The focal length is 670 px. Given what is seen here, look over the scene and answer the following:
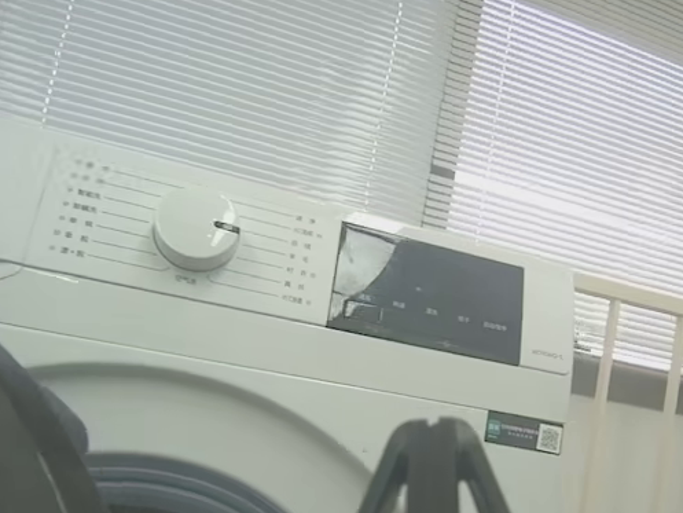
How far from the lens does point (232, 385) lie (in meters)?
0.47

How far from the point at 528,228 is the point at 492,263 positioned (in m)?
1.13

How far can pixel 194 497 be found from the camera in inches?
18.23

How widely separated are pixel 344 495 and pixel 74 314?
0.710ft

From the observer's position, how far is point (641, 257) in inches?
64.42

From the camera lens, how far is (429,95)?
1.65 m

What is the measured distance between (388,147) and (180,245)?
46.18 inches

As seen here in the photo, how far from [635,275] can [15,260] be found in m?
1.48

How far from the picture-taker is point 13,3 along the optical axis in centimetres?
153.6

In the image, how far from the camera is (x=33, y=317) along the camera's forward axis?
1.500 ft

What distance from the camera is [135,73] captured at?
61.02 inches

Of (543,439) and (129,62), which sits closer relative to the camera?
(543,439)

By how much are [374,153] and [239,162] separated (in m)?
0.29

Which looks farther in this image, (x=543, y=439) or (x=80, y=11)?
(x=80, y=11)

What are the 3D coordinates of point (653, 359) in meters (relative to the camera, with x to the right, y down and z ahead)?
(0.762, 0.247, 1.550)

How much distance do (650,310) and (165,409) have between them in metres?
1.26

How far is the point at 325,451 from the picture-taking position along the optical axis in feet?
1.57

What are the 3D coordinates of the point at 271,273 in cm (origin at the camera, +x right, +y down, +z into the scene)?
(-4.7, 1.4, 49.0)

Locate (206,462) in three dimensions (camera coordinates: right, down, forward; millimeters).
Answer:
(-92, 143, 470)

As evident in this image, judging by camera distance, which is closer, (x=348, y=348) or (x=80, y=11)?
(x=348, y=348)

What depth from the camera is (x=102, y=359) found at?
45.8 centimetres
